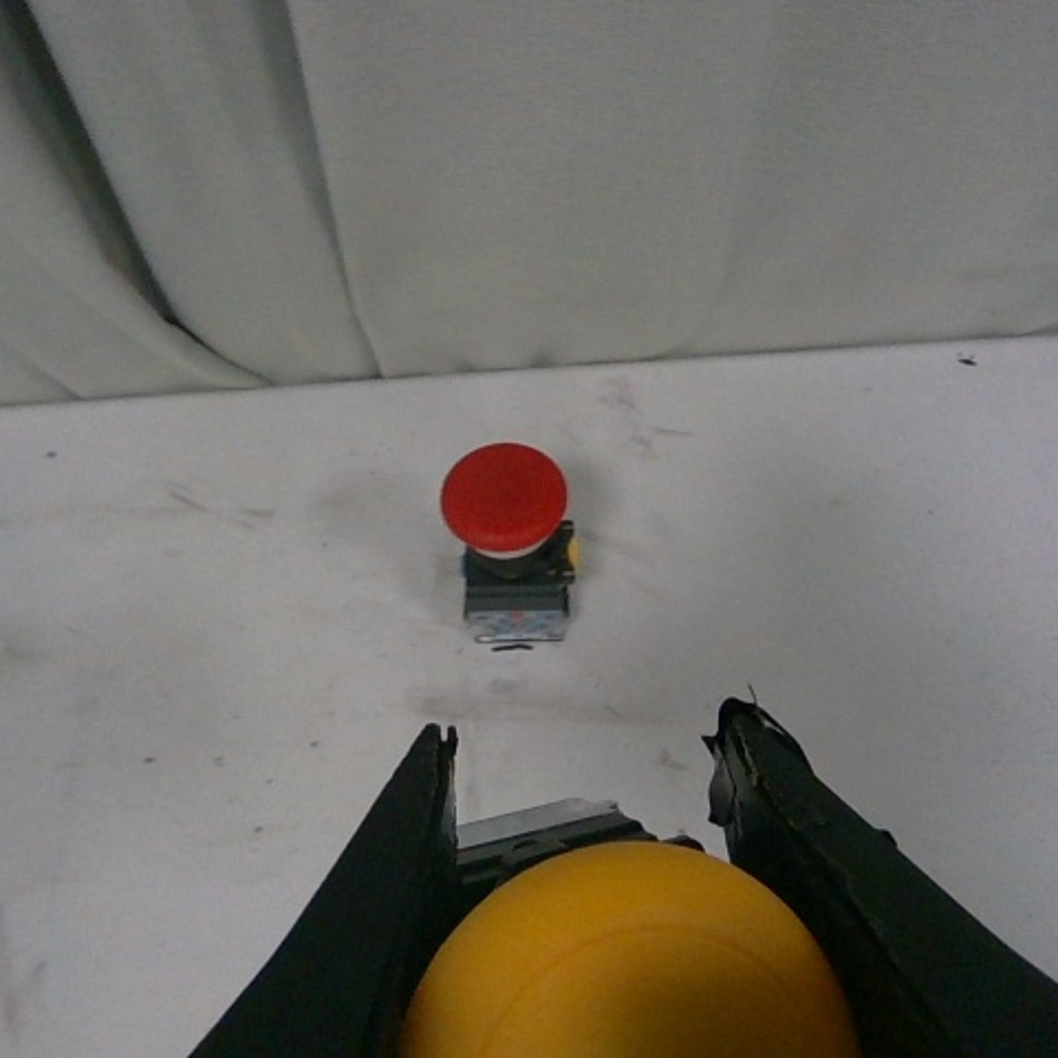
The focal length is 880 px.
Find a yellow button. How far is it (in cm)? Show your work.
Pixel: (631, 964)
Edge pixels: (439, 949), (818, 949)
Size in the image = 818 - 439 = 379 px
Physical size ≈ 3.1 cm
Depth = focal length × physical size / size in the image = 880 × 3.1 / 379 = 7.2 cm
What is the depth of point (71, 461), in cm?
38.5
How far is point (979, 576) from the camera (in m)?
0.31
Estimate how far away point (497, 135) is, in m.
0.26
